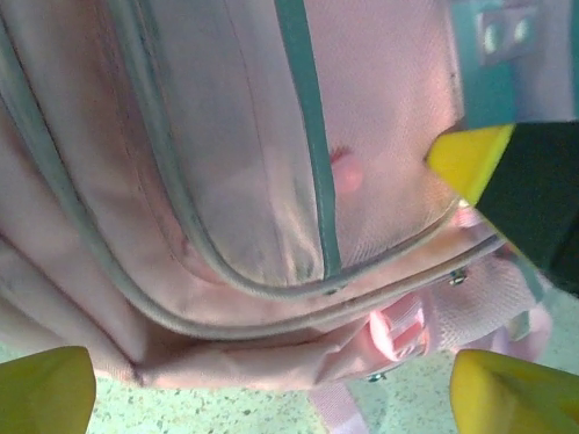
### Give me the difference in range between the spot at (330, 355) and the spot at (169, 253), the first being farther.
About 51 mm

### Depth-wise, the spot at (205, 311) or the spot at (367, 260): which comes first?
The spot at (205, 311)

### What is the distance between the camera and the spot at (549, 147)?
About 166 mm

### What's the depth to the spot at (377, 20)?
About 179 mm

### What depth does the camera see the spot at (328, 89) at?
About 174 mm

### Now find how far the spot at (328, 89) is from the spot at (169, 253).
About 86 mm

